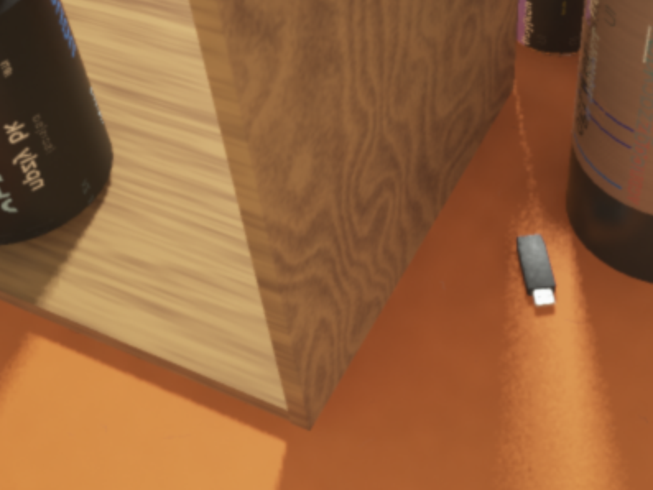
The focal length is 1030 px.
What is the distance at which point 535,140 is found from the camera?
0.472m

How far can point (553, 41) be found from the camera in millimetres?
497

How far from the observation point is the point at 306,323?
1.151 ft

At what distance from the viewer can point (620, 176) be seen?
382 mm

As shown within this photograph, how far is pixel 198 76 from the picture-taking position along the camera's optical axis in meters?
0.513

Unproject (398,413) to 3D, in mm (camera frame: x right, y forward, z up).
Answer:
(27, 388, -63)

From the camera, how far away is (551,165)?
1.513 feet

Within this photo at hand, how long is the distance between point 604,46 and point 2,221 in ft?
0.822

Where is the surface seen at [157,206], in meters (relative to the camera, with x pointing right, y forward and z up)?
(-0.074, 0.458, 0.017)

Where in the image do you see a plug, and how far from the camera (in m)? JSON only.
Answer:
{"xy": [537, 270], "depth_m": 0.417}

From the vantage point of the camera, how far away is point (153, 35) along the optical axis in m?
0.538

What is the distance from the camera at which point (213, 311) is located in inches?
16.42
